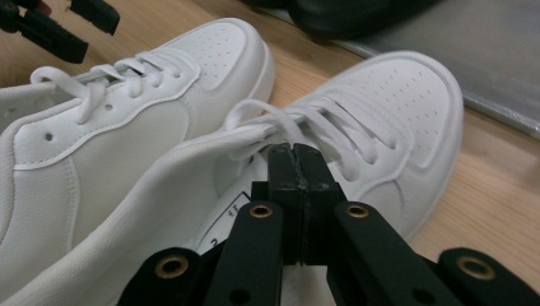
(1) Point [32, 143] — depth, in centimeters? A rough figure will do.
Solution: About 12 cm.
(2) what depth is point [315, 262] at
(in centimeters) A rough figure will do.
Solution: 8 cm.
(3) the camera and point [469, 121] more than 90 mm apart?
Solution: yes
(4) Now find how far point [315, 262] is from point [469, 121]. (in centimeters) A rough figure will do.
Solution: It's about 21 cm.
